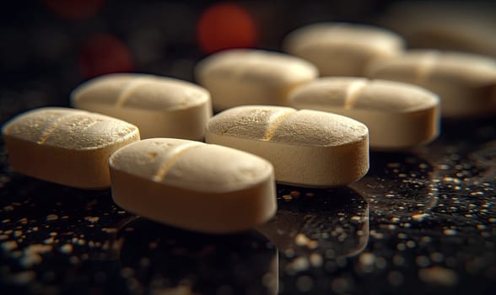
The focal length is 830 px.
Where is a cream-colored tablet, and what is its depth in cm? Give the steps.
Position in the image: (193, 185)
Edge pixels: (110, 172), (274, 197)
Span in pixels = √((274 - 110)² + (197 - 172)²) = 166 px
Real span ≈ 1.6 cm
Distance from the camera = focal length × real span / span in pixels = 830 × 1.6 / 166 = 8.0 cm
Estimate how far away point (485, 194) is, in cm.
9.1
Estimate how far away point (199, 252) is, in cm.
8.0
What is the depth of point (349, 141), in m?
0.088
